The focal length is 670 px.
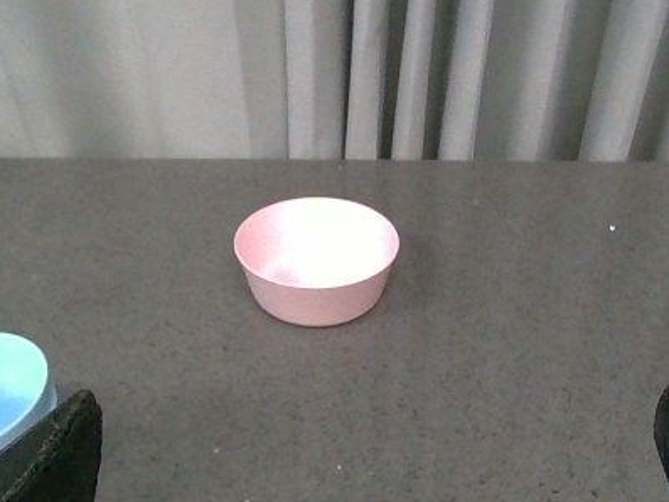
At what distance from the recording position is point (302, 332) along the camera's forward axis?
1.552 feet

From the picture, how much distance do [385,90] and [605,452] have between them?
1.363ft

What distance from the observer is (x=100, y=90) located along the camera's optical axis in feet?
2.263

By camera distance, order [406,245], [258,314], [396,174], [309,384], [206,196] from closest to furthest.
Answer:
1. [309,384]
2. [258,314]
3. [406,245]
4. [206,196]
5. [396,174]

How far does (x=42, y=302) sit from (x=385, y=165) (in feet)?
1.197

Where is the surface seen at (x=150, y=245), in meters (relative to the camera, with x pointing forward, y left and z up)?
(0.570, 0.157, 0.005)

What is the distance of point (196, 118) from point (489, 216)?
0.314 m

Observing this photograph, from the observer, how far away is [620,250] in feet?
1.877

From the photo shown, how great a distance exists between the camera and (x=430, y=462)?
1.244 ft

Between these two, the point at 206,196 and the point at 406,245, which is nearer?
the point at 406,245

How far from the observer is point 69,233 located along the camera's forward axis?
58.4cm

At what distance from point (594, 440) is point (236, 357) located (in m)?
0.229

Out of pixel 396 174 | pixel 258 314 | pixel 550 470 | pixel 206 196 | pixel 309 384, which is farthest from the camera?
pixel 396 174

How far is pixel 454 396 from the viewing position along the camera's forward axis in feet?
1.386

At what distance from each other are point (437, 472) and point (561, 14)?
0.452 meters

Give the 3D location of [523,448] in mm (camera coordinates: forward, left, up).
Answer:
(389, -109, -115)

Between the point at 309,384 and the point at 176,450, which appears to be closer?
the point at 176,450

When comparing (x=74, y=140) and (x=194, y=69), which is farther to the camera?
(x=74, y=140)

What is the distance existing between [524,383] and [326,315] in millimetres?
138

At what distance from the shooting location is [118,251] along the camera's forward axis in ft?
1.835

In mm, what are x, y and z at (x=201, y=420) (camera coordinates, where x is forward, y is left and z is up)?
(404, 81, -103)

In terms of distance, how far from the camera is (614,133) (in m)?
0.697

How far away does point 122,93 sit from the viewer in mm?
692
